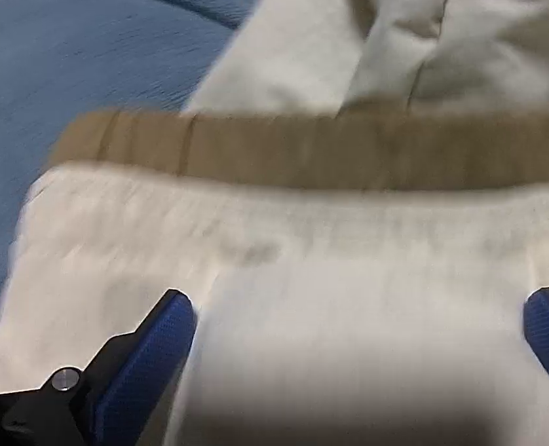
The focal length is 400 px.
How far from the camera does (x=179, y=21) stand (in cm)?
23.5

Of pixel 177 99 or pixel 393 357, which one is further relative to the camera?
pixel 177 99

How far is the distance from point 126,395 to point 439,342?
8.1 centimetres

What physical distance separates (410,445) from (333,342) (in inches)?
1.42

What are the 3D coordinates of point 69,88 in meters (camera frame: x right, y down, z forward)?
(-0.135, -0.080, 0.223)

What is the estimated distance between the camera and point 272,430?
0.099 metres

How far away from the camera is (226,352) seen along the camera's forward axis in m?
0.114

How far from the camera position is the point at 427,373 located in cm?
9.8

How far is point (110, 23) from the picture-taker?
9.65 inches

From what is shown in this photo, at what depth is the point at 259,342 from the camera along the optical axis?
4.45 inches

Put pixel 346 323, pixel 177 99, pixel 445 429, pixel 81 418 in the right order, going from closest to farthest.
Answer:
pixel 81 418 < pixel 445 429 < pixel 346 323 < pixel 177 99

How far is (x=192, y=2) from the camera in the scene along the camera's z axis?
0.243m

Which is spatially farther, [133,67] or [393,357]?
[133,67]

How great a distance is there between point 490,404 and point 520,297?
3.4 cm

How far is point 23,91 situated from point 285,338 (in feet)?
0.815

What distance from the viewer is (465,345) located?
99mm

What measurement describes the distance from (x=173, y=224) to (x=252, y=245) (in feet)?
0.097

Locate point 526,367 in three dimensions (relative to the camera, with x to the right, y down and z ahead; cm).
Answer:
(6.6, 4.2, 9.0)

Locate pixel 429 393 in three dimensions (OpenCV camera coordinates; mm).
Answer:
(39, 46, 95)

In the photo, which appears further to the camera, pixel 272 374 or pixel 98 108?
pixel 98 108

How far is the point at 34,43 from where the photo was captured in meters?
0.255

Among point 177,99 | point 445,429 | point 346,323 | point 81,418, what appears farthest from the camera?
point 177,99
